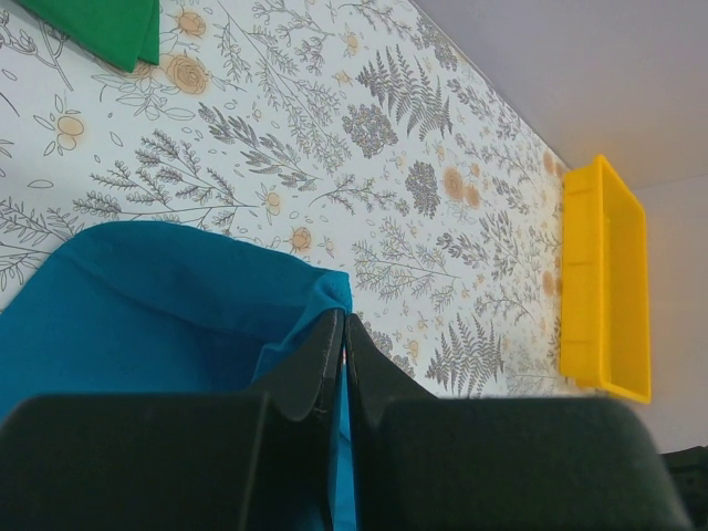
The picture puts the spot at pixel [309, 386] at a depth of 8.2 cm.
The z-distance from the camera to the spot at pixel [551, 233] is 68.2 cm.
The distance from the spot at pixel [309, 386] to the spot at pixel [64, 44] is 27.4 cm.
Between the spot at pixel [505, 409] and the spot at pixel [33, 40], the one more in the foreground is the spot at pixel [505, 409].
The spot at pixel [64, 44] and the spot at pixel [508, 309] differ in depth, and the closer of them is the spot at pixel [64, 44].
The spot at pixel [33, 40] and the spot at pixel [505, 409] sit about 31.0 cm from each other.
